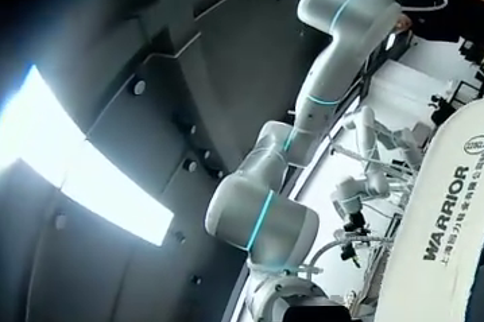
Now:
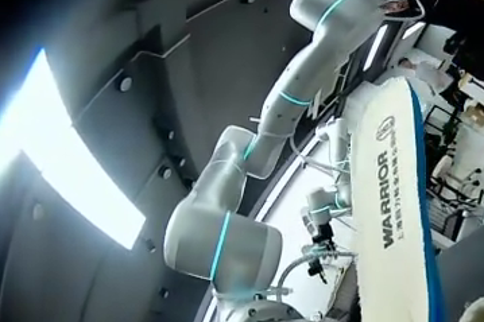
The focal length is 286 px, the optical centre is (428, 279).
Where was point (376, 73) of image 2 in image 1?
[400, 51]
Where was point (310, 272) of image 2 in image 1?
[343, 257]
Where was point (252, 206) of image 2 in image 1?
[282, 190]
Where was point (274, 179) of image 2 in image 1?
[302, 162]
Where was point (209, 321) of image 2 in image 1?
[243, 304]
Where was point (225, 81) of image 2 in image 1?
[244, 71]
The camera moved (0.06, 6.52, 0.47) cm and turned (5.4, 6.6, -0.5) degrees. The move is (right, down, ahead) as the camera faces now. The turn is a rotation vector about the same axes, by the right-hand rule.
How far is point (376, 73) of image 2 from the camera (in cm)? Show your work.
Match in image 1: (400, 51)
Lens distortion: too large to triangulate
Depth by eye ~ 488.5 cm
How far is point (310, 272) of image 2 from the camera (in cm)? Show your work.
Match in image 1: (343, 257)
Lens distortion: too large to triangulate
Depth by eye ~ 193.1 cm
